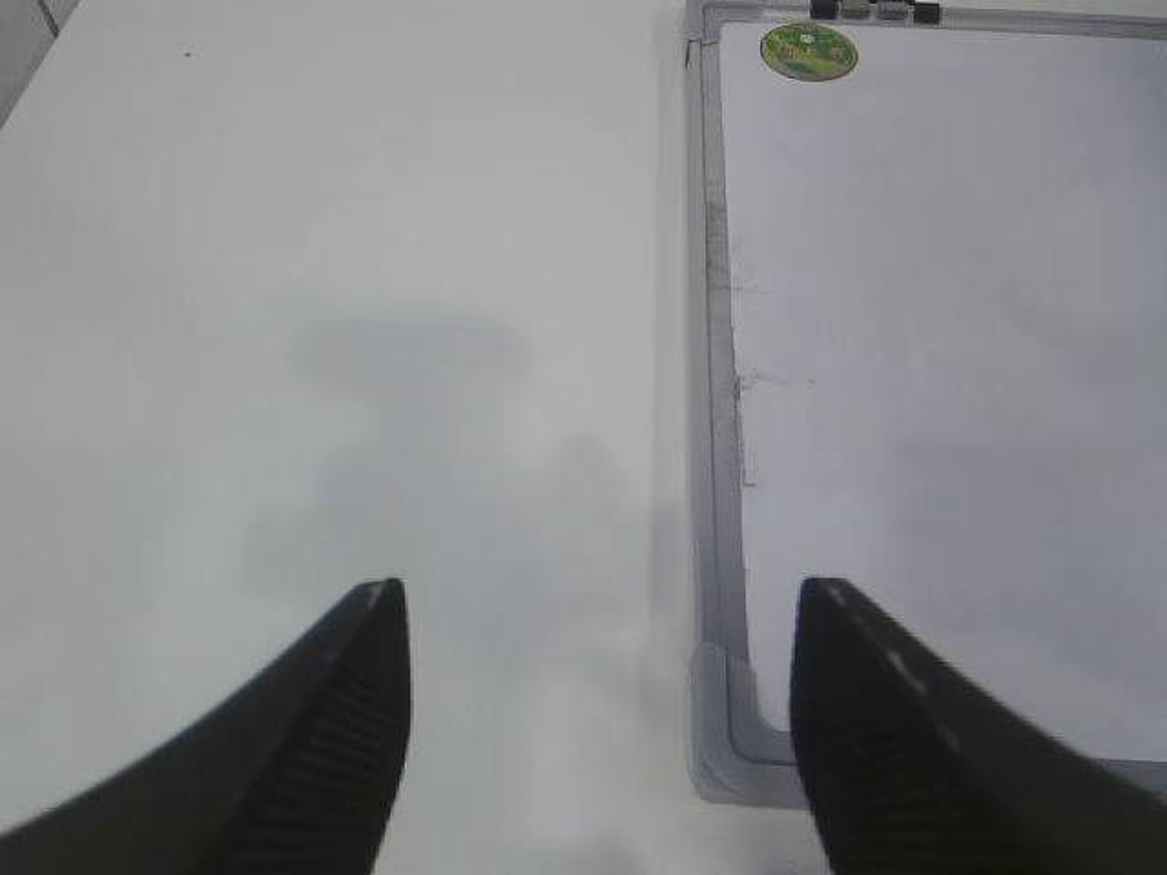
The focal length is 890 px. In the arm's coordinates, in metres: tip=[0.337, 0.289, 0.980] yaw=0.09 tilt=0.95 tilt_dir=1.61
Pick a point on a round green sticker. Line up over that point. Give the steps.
Round green sticker: pixel (812, 53)
Where the gripper would land: (554, 834)
Offset right in the picture ≈ 0.125 m
Offset up in the picture ≈ 0.373 m
Picture right, in the arm's axes = (cos(yaw), sin(yaw)) = (cos(0.09), sin(0.09)) = (0.996, 0.090)
Picture up, in the arm's axes = (-sin(yaw), cos(yaw)) = (-0.090, 0.996)
Move = offset right × picture right + offset up × picture up = 0.125 × (0.996, 0.090) + 0.373 × (-0.090, 0.996) = (0.091, 0.383) m
New position = tip + move = (0.337, 0.289) + (0.091, 0.383) = (0.428, 0.672) m
Length of the move = √(0.091² + 0.383²) = 0.394 m
Already lined up (within 0.02 m)? 0.394 ≥ 0.02, so no
